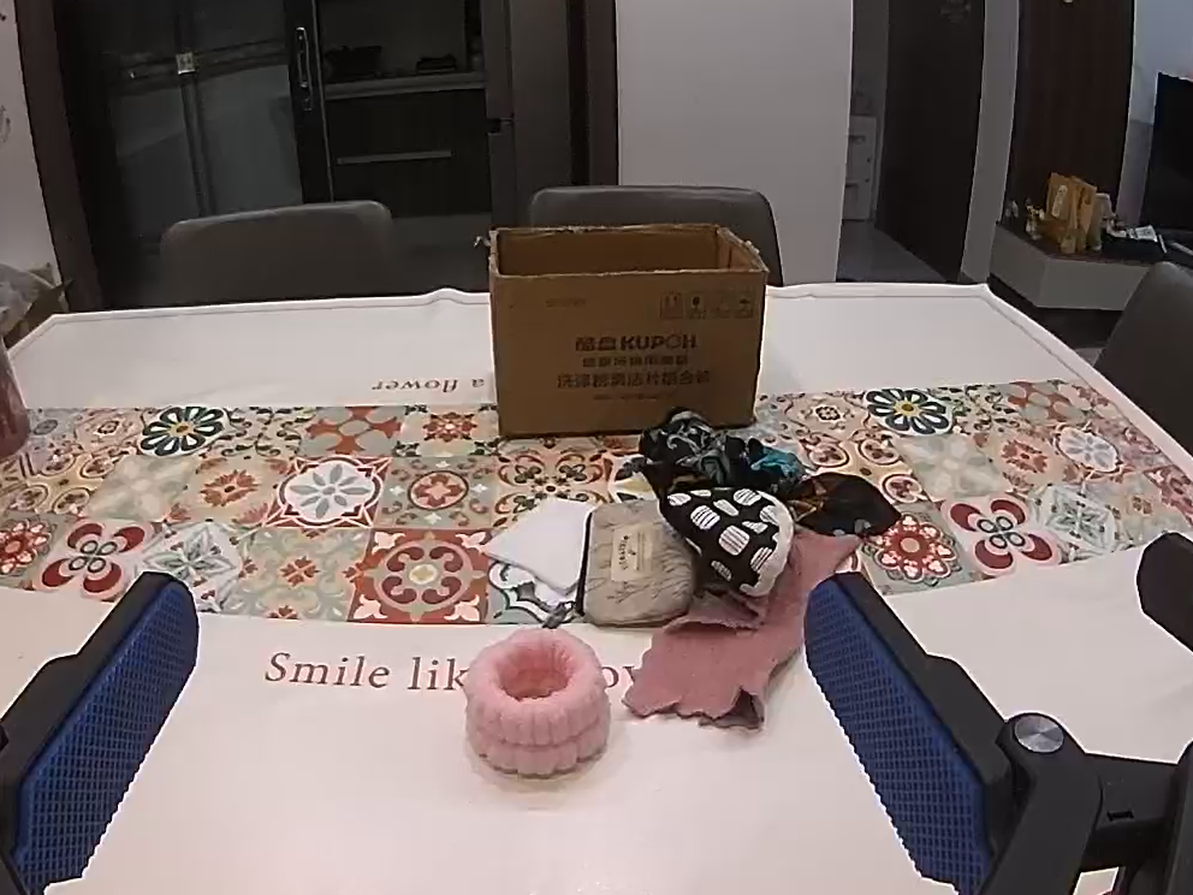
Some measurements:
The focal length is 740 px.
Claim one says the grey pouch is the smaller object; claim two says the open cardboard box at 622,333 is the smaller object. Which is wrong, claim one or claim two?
claim two

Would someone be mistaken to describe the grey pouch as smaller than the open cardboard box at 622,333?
no

